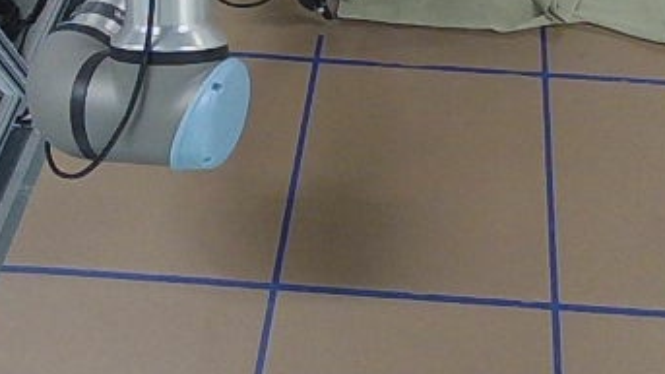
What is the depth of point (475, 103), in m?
1.20
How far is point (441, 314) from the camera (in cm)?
99.8
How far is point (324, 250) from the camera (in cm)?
105.1
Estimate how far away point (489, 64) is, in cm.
125.0
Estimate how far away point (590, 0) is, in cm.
132.2
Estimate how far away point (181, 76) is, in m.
0.69
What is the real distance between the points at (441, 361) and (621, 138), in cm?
46.1
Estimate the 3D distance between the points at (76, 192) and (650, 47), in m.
0.98
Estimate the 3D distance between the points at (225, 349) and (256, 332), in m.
0.05
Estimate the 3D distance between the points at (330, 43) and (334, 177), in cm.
26.6
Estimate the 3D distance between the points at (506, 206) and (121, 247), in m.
0.58
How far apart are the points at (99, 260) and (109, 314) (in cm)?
8.5
